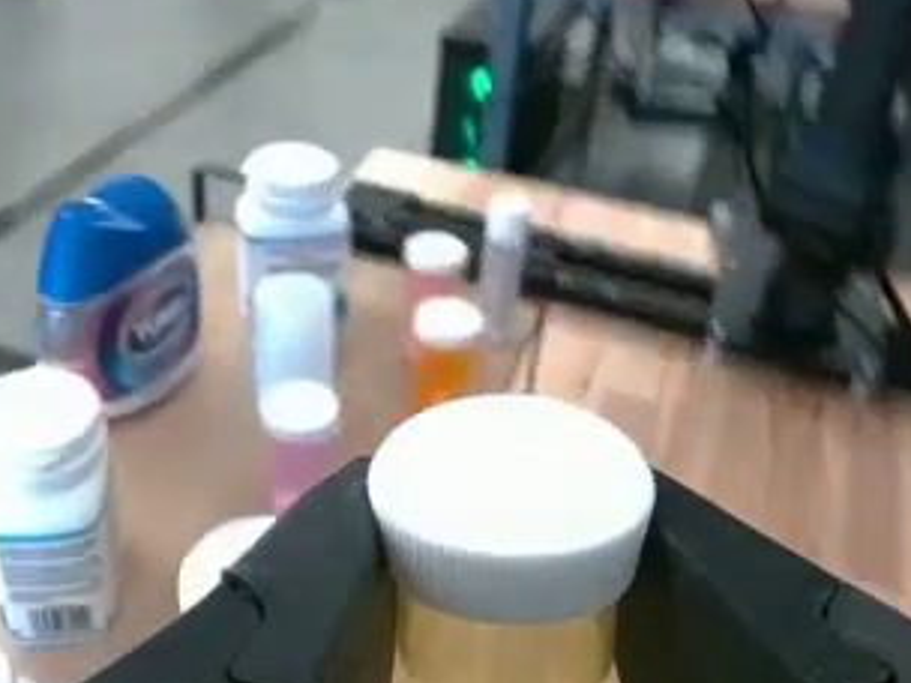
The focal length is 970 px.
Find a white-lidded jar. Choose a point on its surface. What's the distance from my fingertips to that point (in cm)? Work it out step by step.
Where the fingertips would meet: pixel (516, 507), depth ≈ 11.0 cm
White-lidded jar: pixel (31, 420), depth ≈ 29.1 cm
Forward = object depth − fingertip depth = 29.1 − 11.0 = 18.1 cm
Right of the fingertips ≈ -12.9 cm
Down from the fingertips ≈ 0.6 cm
Total distance = √(forward² + right² + down²) = √(18.1² + (-12.9)² + 0.6²) = 22.2 cm
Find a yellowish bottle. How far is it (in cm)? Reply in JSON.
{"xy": [510, 480], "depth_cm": 9.0}
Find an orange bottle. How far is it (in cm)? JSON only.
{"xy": [451, 325], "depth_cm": 38.3}
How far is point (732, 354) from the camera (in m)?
0.734
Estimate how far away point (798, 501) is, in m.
0.615
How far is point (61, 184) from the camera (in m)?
2.574
